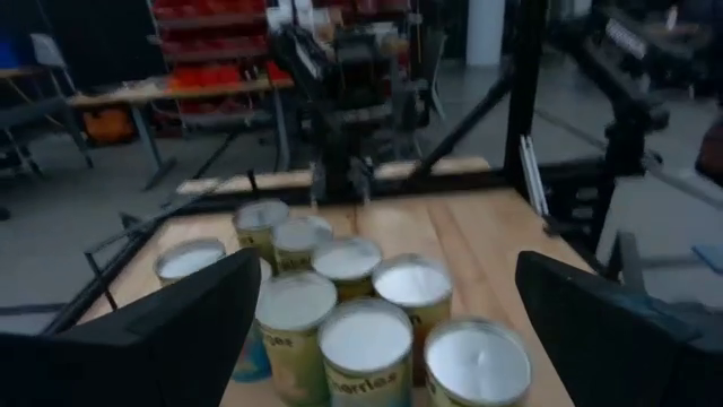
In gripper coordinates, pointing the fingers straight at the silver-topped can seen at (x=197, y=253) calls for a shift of 17.6 cm left and 11.1 cm down.
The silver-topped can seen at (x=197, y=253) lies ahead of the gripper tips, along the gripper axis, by 22.6 cm.
